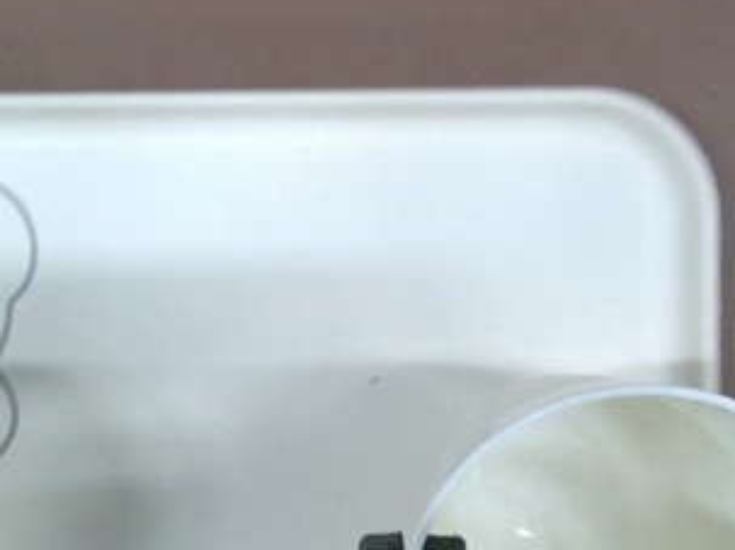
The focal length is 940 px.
How far would I have to move to get from pixel column 619, row 6 to the tray at column 299, row 168 in a straight line? Use a full sentence.
Pixel column 619, row 6 and the tray at column 299, row 168 are 3.8 inches apart.
What's the as-the-crow-flies distance from pixel column 462, row 337 to pixel column 18, row 15? Use a full sentence.
Taking depth into account, pixel column 462, row 337 and pixel column 18, row 15 are 6.1 inches apart.
What's the distance to pixel column 631, row 52 from the camera position? Use a full sentence.
The z-distance from the camera to pixel column 631, row 52 is 9.7 inches.
